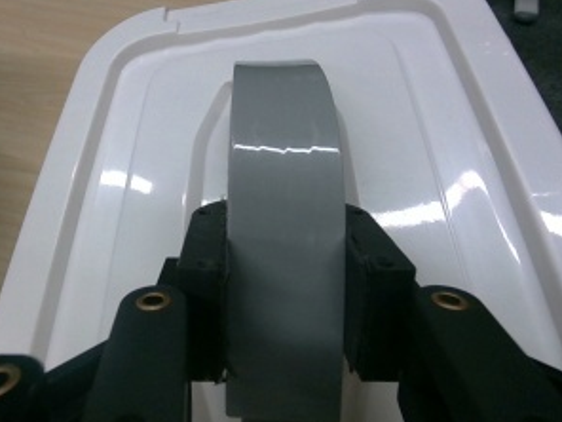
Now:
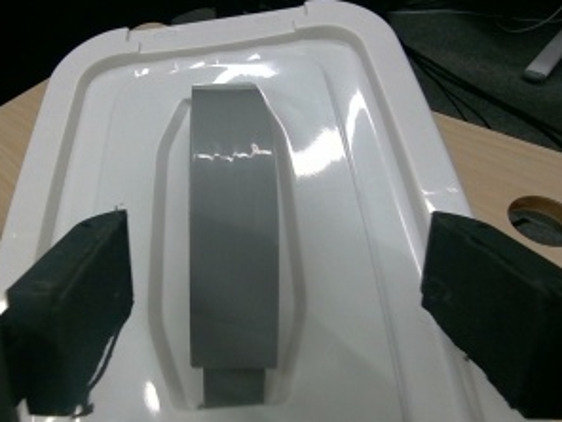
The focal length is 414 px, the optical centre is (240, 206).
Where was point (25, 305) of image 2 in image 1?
on the gripper
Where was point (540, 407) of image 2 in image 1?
on the gripper
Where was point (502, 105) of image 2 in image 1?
hidden
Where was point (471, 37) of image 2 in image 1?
out of view
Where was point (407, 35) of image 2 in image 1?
out of view
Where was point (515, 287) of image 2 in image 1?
on the gripper
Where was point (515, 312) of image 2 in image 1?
on the gripper
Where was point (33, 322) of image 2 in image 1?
on the gripper
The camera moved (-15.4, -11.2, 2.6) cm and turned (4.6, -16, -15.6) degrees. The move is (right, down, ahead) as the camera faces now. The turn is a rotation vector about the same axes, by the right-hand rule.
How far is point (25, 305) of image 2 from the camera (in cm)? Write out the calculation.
Same point in image 1: it moves with the camera, so can't triangulate
Estimated depth ≈ 6.4 cm
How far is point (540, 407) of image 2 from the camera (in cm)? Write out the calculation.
Same point in image 1: it moves with the camera, so can't triangulate
Estimated depth ≈ 6.8 cm
